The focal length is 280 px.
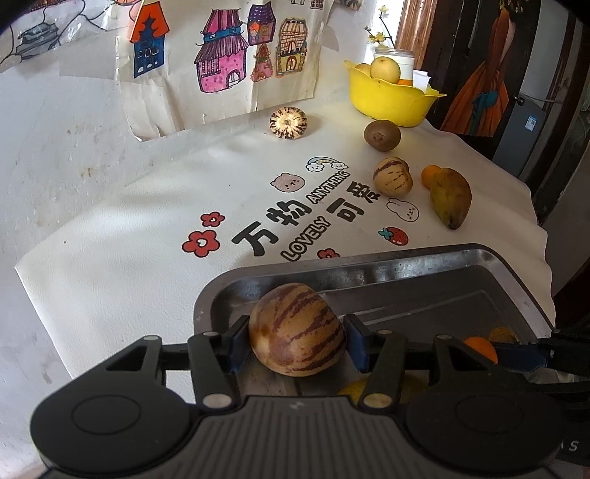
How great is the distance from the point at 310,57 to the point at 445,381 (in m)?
0.500

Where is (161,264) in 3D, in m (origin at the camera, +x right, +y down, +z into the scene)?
(-0.108, 0.006, 0.197)

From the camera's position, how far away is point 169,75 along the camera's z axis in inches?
8.82

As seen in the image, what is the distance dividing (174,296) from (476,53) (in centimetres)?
110.2

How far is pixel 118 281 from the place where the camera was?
17.9 centimetres

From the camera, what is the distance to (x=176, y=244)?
0.700ft

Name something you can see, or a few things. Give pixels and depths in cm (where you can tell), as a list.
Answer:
- yellow bowl (387,98): 42.3 cm
- metal tray (405,265): 22.1 cm
- small orange (429,172)
- kiwi (381,135): 36.3 cm
- mango (450,196): 26.7 cm
- striped pepino melon (297,327): 12.1 cm

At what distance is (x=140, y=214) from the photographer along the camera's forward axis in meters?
0.228

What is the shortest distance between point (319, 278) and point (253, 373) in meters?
0.084

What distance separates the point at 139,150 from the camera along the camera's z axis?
253 mm

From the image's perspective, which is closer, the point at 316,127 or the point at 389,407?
the point at 389,407

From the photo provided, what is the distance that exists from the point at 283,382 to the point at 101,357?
0.403 ft

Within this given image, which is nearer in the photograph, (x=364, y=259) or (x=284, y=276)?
(x=284, y=276)

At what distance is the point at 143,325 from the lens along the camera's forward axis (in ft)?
0.529

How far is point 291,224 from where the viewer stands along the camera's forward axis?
24.9cm

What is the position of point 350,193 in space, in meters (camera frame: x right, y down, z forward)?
(0.059, -0.070, 0.298)

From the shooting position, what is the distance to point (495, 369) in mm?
61

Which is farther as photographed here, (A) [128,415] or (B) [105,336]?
(B) [105,336]
